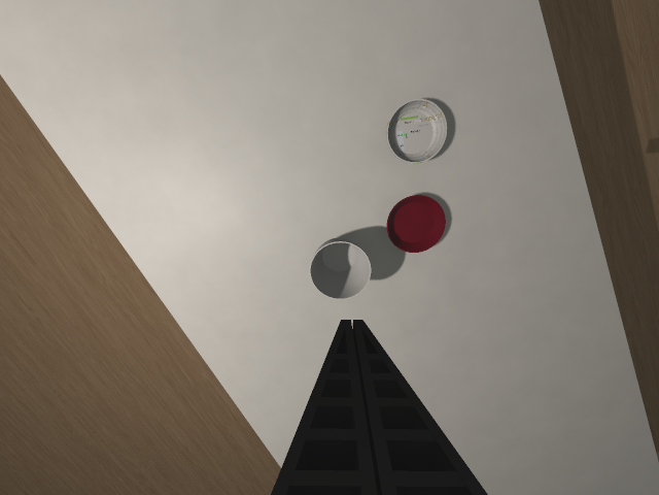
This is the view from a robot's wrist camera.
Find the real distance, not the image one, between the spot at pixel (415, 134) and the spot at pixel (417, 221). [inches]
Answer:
5.2 inches
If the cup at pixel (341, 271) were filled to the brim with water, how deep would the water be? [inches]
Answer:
3.0 inches
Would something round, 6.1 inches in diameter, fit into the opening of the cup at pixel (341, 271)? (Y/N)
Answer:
N
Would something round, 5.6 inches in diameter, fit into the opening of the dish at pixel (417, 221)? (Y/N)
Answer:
N
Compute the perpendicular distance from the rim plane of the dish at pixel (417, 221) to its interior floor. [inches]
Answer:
0.6 inches
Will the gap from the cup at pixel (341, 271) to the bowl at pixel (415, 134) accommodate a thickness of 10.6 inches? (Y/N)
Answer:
N
